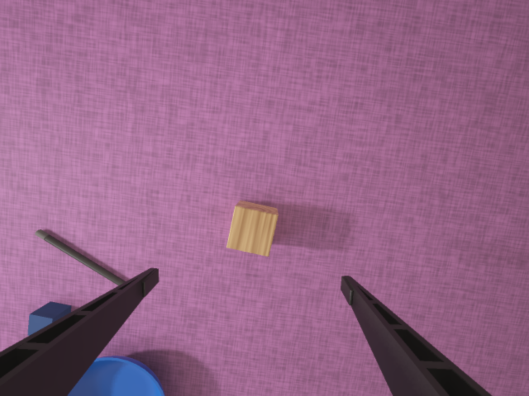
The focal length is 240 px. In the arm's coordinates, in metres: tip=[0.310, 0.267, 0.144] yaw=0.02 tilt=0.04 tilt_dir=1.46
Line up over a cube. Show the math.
Cube: pixel (252, 228)
Spot straight below the gripper: (256, 239)
Gap right in the image ~ -0.004 m
Gap up in the image ~ 0.010 m
Image right, in the arm's axes = (cos(yaw), sin(yaw)) = (cos(0.02), sin(0.02)) = (1.000, 0.020)
Image up, in the arm's axes = (-sin(yaw), cos(yaw)) = (-0.020, 1.000)
Move = gap right * image right + gap up * image up = -0.004 * (1.000, 0.020) + 0.010 * (-0.020, 1.000) = (-0.004, 0.010) m
Goal = tip + move = (0.310, 0.267) + (-0.004, 0.010) = (0.306, 0.277) m
Length of the move = sqrt((-0.004)**2 + 0.010**2) = 0.011 m
Lined up already (within 0.02 m)? 0.011 < 0.02, so yes
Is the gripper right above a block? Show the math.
Block: pixel (46, 315)
Spot straight below the gripper: (256, 239)
Gap right in the image ~ -0.219 m
Gap up in the image ~ -0.097 m
Image right, in the arm's axes = (cos(yaw), sin(yaw)) = (cos(0.02), sin(0.02)) = (1.000, 0.020)
Image up, in the arm's axes = (-sin(yaw), cos(yaw)) = (-0.020, 1.000)
Move = gap right * image right + gap up * image up = -0.219 * (1.000, 0.020) + (-0.097) * (-0.020, 1.000) = (-0.217, -0.101) m
Goal = tip + move = (0.310, 0.267) + (-0.217, -0.101) = (0.093, 0.166) m
Length of the move = sqrt((-0.217)**2 + (-0.101)**2) = 0.239 m
Lined up (within 0.02 m)? 0.239 >= 0.02, so no
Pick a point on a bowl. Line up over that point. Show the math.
Bowl: pixel (118, 379)
Spot straight below the gripper: (256, 239)
Gap right in the image ~ -0.158 m
Gap up in the image ~ -0.185 m
Image right, in the arm's axes = (cos(yaw), sin(yaw)) = (cos(0.02), sin(0.02)) = (1.000, 0.020)
Image up, in the arm's axes = (-sin(yaw), cos(yaw)) = (-0.020, 1.000)
Move = gap right * image right + gap up * image up = -0.158 * (1.000, 0.020) + (-0.185) * (-0.020, 1.000) = (-0.154, -0.188) m
Goal = tip + move = (0.310, 0.267) + (-0.154, -0.188) = (0.156, 0.079) m
Length of the move = sqrt((-0.154)**2 + (-0.188)**2) = 0.243 m
Lined up already (within 0.02 m)? 0.243 >= 0.02, so no
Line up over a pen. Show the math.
Pen: pixel (79, 256)
Spot straight below the gripper: (256, 239)
Gap right in the image ~ -0.193 m
Gap up in the image ~ -0.037 m
Image right, in the arm's axes = (cos(yaw), sin(yaw)) = (cos(0.02), sin(0.02)) = (1.000, 0.020)
Image up, in the arm's axes = (-sin(yaw), cos(yaw)) = (-0.020, 1.000)
Move = gap right * image right + gap up * image up = -0.193 * (1.000, 0.020) + (-0.037) * (-0.020, 1.000) = (-0.192, -0.041) m
Goal = tip + move = (0.310, 0.267) + (-0.192, -0.041) = (0.118, 0.226) m
Length of the move = sqrt((-0.192)**2 + (-0.041)**2) = 0.196 m
Lined up already (within 0.02 m)? 0.196 >= 0.02, so no
